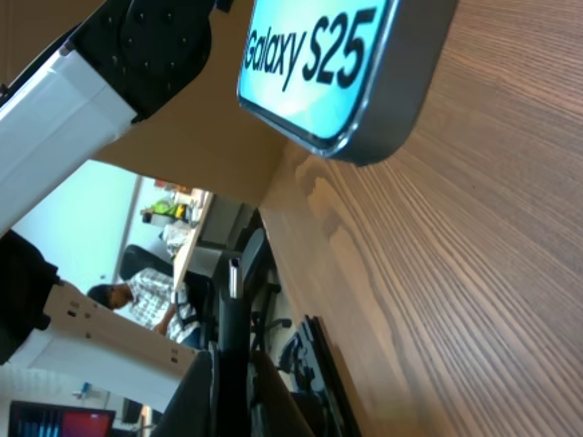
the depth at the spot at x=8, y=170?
24.7 centimeters, roughly.

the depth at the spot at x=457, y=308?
39.1 centimeters, roughly.

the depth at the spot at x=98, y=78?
22.6 centimeters, roughly.

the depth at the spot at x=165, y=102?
24.0 centimeters, roughly.

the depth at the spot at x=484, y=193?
39.3 centimeters, roughly.

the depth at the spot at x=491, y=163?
39.2 centimeters, roughly.

